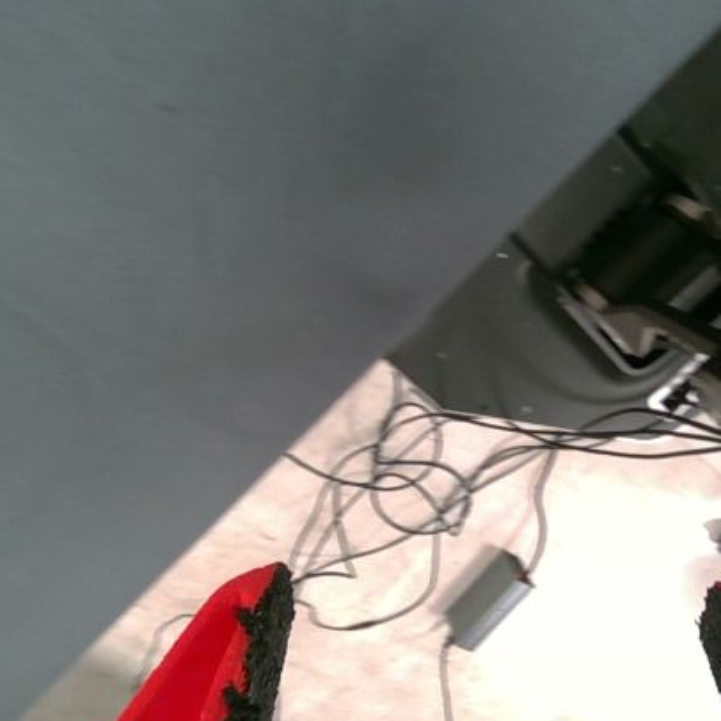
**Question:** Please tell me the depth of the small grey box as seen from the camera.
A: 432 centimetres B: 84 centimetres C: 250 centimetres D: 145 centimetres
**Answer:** D

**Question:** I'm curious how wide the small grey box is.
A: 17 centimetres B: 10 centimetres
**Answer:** B

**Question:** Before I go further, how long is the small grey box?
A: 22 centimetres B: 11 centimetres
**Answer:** A

